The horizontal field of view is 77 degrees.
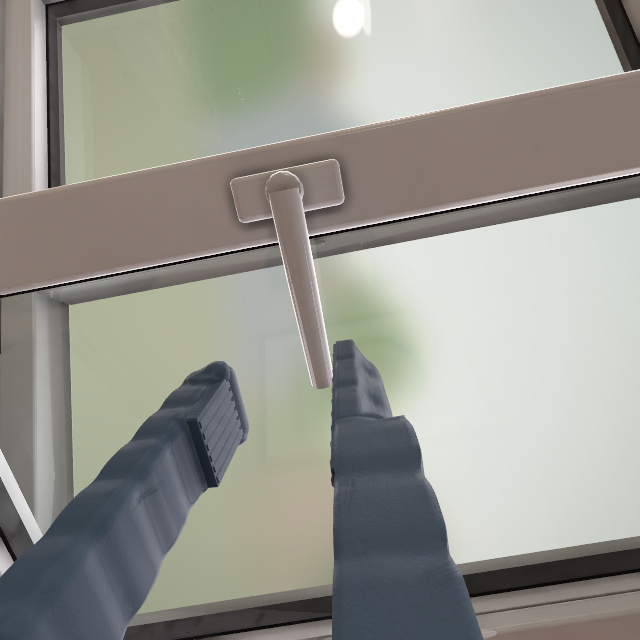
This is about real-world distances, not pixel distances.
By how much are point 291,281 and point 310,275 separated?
0.011m

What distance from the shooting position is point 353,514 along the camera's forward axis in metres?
0.082

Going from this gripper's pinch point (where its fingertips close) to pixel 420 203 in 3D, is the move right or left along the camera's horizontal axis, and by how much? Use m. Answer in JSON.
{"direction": "right", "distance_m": 0.058}

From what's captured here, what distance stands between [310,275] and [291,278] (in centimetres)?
1.1

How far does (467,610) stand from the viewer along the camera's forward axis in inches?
2.39

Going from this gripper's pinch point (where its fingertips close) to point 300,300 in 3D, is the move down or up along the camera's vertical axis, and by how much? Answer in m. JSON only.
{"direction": "up", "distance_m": 0.038}

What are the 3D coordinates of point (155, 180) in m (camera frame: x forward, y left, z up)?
(0.260, 0.106, 0.090)

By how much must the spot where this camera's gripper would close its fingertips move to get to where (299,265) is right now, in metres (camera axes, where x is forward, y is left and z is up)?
(0.035, 0.020, 0.057)

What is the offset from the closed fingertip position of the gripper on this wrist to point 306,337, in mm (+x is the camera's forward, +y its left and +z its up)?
(50, 17, 16)

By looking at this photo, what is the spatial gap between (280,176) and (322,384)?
0.125m

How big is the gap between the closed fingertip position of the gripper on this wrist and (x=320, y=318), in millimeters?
57

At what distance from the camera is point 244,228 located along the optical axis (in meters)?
0.270

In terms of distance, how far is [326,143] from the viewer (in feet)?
0.837

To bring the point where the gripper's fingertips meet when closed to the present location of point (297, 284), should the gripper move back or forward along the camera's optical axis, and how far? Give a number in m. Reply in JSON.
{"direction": "forward", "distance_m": 0.038}

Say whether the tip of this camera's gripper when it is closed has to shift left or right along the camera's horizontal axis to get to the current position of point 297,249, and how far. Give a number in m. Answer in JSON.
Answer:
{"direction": "left", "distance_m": 0.021}

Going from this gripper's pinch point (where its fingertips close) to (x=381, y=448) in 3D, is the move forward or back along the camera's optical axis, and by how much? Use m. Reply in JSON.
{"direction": "back", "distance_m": 0.090}

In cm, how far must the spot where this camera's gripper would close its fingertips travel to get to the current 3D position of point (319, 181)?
12.9

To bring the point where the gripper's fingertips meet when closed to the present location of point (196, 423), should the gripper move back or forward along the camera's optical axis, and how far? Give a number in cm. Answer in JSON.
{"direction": "back", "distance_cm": 4.6}

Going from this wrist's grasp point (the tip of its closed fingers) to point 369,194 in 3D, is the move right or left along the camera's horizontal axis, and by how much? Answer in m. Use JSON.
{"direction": "right", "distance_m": 0.024}

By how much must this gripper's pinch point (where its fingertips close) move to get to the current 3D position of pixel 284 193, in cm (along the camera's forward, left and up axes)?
(2.4, 2.7, 9.4)
